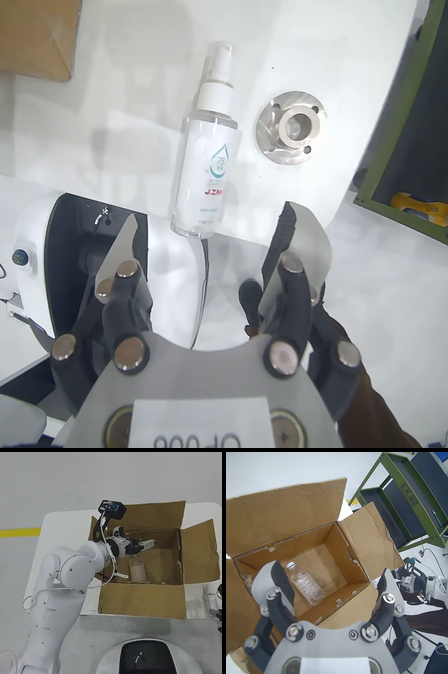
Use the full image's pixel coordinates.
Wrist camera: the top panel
Prompt: What's the depth of the white spray bottle at x=208, y=160 in this frame? Give it in millimetres. A rough figure will do. Write numbers in words.
Response: One hundred forty-five millimetres.

Prompt: What's the depth of the round metal flange at x=293, y=128 in this frame? Give it in millimetres. A rough figure will do. Write numbers in words.
Response: One hundred fifty-five millimetres.

Prompt: What's the depth of the point at x=190, y=242 in this frame? Give it in millimetres. A rough figure will do. Write numbers in words.
Response: Five hundred fifty-one millimetres.

Prompt: What's the depth of the point at x=30, y=198 in this frame? Give it in millimetres. A rough figure will do. Write numbers in words.
Response: Eight hundred fifty-two millimetres.

Prompt: What's the depth of the point at x=39, y=142 in this frame? Give it in millimetres. A rough figure will do. Write numbers in words.
Response: One hundred seventy-six millimetres.

Prompt: What's the depth of the point at x=265, y=114 in this frame? Give it in millimetres. A rough figure will do. Write numbers in words.
Response: One hundred sixty-four millimetres.

